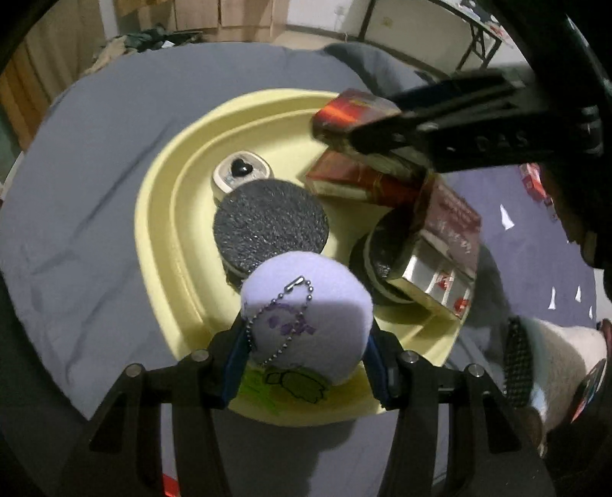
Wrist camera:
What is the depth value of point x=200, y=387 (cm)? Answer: 6.0cm
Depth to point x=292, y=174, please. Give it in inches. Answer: 7.8in
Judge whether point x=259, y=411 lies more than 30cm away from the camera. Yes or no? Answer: no
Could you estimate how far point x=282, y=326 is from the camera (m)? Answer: 0.093m
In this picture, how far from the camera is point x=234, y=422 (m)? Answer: 0.134m
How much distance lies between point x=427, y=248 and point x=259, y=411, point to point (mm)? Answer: 134mm
